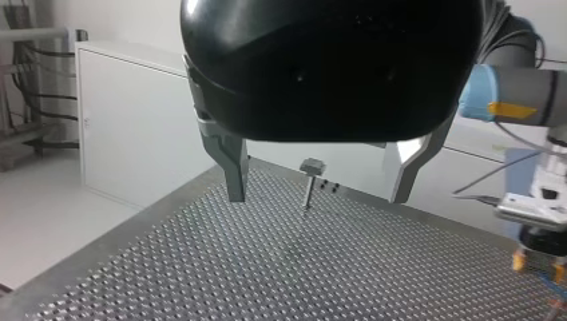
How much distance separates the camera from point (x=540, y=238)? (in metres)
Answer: approximately 0.637 metres
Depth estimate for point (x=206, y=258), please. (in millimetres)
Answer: approximately 653 millimetres
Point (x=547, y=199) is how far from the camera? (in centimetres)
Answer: approximately 58.9 centimetres
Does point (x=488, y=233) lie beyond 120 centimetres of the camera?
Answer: no
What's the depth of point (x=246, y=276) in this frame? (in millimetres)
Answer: approximately 633 millimetres
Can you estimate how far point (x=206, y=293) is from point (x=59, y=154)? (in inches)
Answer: approximately 82.8 inches
